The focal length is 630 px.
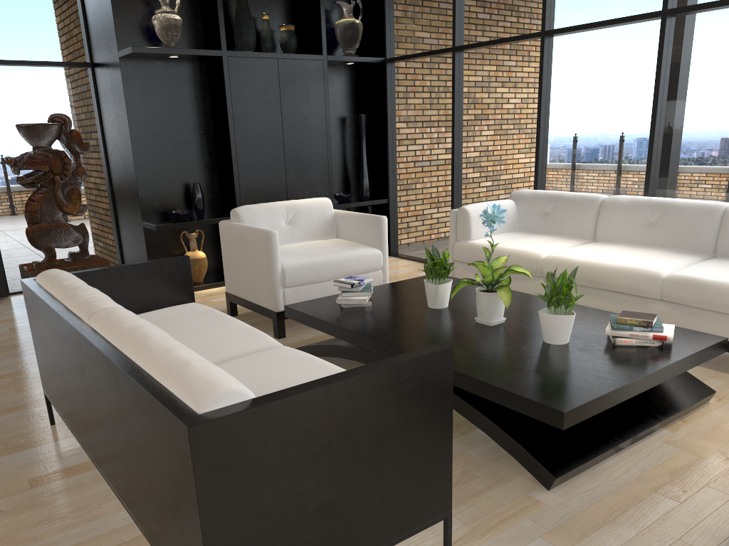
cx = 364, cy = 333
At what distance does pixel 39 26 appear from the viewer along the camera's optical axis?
221 inches

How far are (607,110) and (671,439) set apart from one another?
2.89 m

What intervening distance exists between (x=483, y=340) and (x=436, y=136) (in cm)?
365

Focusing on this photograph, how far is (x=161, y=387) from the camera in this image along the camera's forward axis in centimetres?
160

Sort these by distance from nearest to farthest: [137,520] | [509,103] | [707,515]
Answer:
[137,520] → [707,515] → [509,103]

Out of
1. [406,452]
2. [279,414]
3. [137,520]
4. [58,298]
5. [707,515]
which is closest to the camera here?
[279,414]

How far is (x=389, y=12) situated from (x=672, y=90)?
125 inches

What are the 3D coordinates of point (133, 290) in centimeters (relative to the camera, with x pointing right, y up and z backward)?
(-118, 22, -321)

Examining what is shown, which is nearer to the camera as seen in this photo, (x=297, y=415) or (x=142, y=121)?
(x=297, y=415)

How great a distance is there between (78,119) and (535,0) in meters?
4.23

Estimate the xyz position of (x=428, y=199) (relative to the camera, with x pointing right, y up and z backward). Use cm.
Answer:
(66, 137, -644)

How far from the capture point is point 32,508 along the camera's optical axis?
8.00 feet

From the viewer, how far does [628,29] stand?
4.44 m

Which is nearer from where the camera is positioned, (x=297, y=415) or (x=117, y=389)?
(x=297, y=415)

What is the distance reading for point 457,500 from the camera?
2392 millimetres

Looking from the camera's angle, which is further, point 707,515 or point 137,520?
point 707,515

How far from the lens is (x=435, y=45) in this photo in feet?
19.4

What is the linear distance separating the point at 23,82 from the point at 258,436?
18.3 ft

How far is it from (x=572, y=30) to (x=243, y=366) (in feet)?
12.8

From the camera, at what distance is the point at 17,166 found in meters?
5.23

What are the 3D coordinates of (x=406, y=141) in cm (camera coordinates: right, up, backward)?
(43, 200, -653)

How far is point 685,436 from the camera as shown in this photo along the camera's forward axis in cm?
281

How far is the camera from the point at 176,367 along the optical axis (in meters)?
1.61
